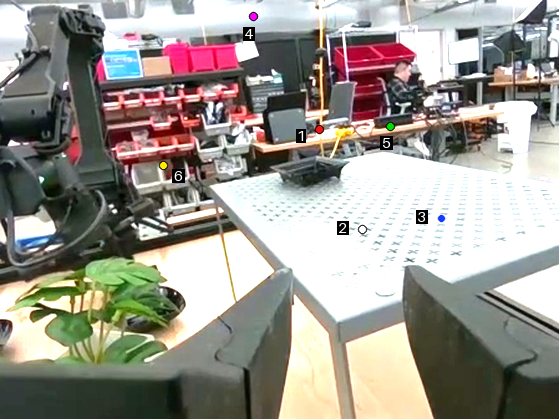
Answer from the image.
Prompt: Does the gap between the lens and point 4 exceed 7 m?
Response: No.

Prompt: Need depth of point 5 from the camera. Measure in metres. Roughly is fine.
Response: Approximately 2.5 m.

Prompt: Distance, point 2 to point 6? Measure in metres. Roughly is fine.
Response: Approximately 2.1 m.

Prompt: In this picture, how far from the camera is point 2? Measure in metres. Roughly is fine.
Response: Approximately 0.3 m.

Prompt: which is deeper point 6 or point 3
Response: Point 6.

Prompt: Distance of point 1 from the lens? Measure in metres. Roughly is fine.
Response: Approximately 2.5 m.

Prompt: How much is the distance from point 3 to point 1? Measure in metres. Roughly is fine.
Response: Approximately 2.3 m.

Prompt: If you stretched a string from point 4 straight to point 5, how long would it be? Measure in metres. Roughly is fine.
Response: Approximately 2.9 m.

